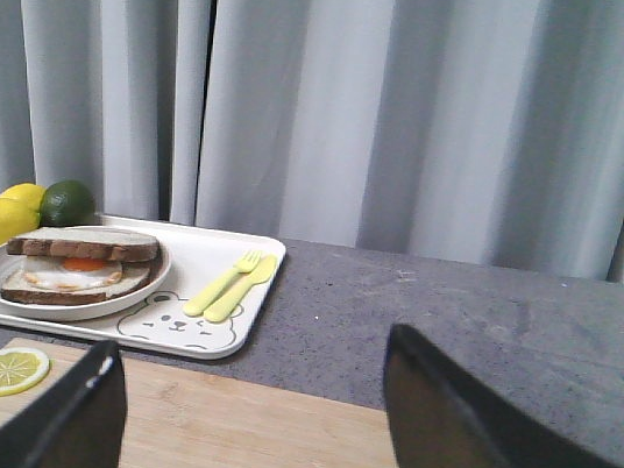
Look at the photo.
The gripper is lined up with the cutting board at x=213, y=441 once it moves 3 centimeters left and 21 centimeters down.
The gripper's remaining advance to be level with the cutting board at x=213, y=441 is 21 centimeters.
